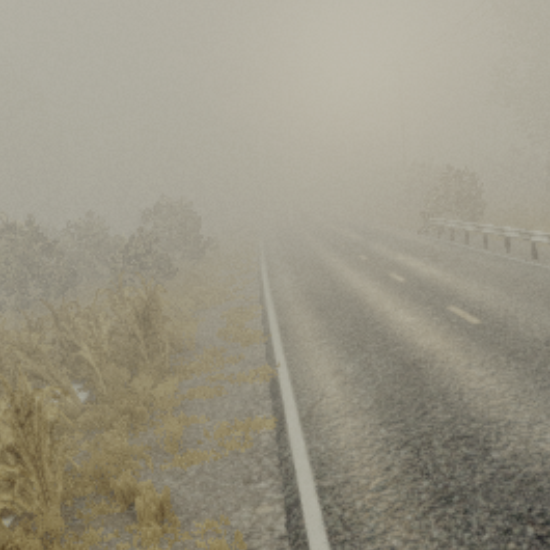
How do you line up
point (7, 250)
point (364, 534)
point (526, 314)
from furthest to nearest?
point (7, 250)
point (526, 314)
point (364, 534)

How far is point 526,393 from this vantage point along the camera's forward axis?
8.17m

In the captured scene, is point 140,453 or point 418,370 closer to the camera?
point 140,453

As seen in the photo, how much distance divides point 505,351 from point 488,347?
387mm

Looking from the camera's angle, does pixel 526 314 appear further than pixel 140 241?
No

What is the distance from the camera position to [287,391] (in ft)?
33.1

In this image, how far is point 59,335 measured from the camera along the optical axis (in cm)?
1407

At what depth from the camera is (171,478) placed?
7785 millimetres

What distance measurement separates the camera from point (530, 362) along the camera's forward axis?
9.36 m

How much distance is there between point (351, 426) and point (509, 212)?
2755 centimetres

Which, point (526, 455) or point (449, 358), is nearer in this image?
point (526, 455)

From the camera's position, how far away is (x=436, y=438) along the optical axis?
725 centimetres

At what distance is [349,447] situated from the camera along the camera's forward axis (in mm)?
7475

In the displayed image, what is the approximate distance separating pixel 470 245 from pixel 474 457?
1947cm

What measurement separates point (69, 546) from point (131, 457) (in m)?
2.41

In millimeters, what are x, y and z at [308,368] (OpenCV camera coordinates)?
(556, 1623, 11106)

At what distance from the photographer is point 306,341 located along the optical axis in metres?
13.1

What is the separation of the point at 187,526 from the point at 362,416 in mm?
2838

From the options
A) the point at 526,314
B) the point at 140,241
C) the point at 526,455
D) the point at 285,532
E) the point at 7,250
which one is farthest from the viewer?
the point at 140,241

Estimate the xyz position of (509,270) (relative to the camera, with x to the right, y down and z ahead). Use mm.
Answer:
(6035, -5, 17437)

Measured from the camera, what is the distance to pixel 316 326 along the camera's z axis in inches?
558
